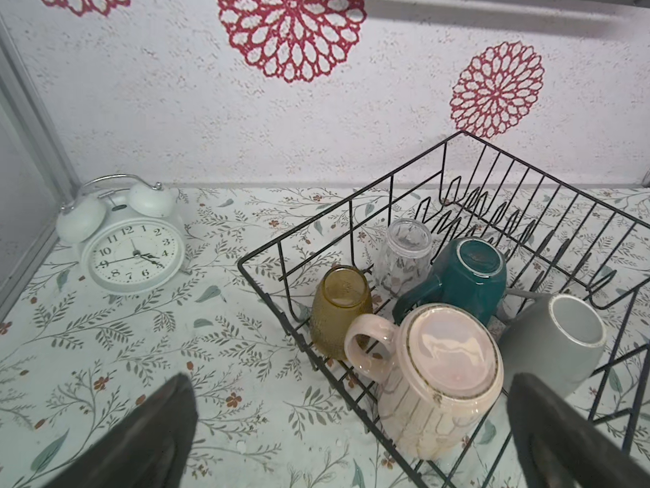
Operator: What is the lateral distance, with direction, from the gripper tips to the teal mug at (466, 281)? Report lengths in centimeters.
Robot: Right by 10.1 centimeters
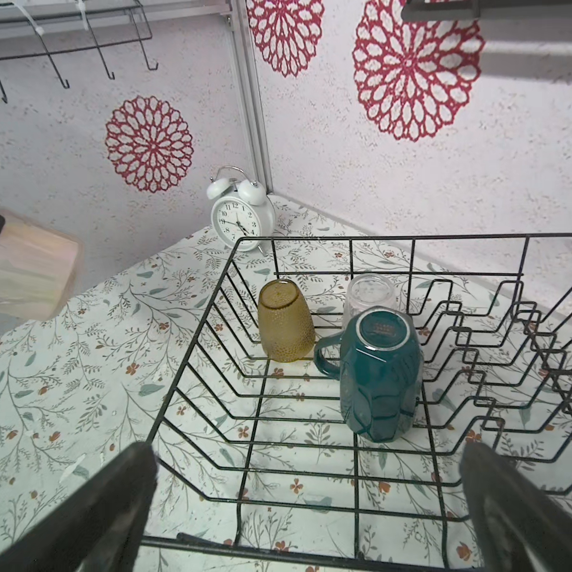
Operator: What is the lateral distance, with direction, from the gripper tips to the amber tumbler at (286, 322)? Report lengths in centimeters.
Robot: Left by 3.0 centimeters
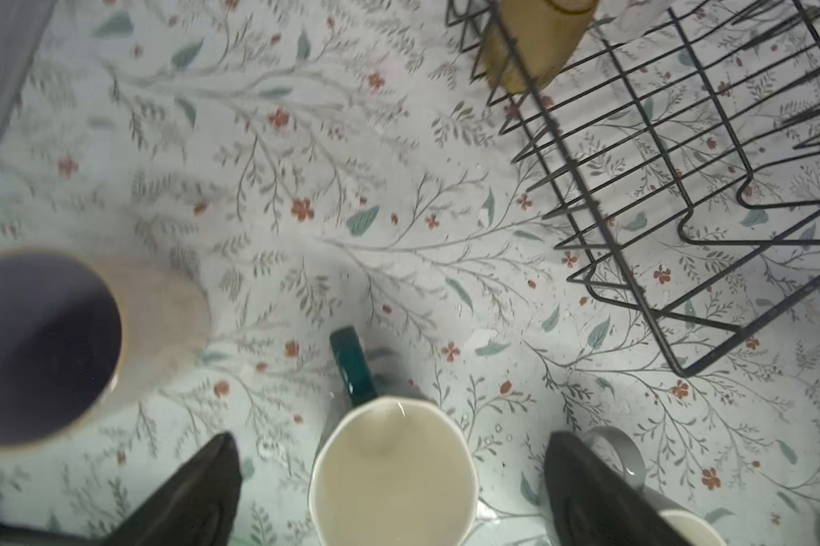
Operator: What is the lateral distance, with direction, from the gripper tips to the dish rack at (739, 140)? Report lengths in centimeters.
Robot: Right by 33.1 centimeters
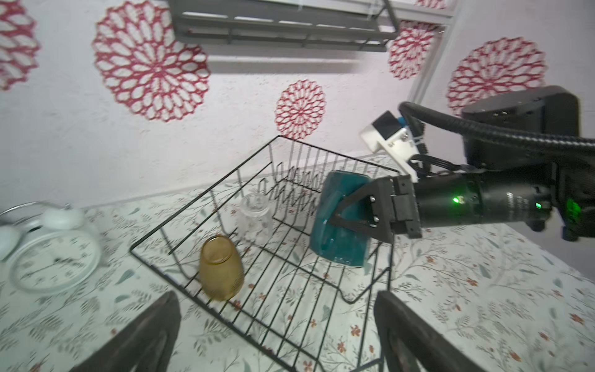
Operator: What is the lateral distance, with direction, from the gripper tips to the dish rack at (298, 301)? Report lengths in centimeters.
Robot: Right by 2.6 centimeters
